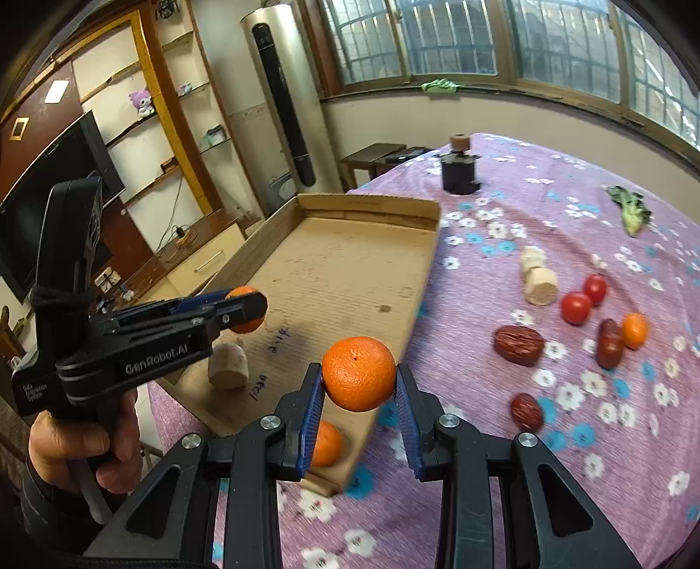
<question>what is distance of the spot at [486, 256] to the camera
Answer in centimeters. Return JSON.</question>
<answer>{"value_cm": 26.9}</answer>
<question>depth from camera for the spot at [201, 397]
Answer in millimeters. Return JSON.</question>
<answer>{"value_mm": 206}</answer>
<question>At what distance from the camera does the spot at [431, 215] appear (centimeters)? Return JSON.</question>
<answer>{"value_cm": 30.1}</answer>
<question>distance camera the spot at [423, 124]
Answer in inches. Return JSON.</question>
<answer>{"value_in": 50.7}</answer>
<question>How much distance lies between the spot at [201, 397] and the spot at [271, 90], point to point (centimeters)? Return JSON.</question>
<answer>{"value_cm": 190.3}</answer>
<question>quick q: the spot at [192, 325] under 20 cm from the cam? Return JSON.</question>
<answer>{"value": true}</answer>
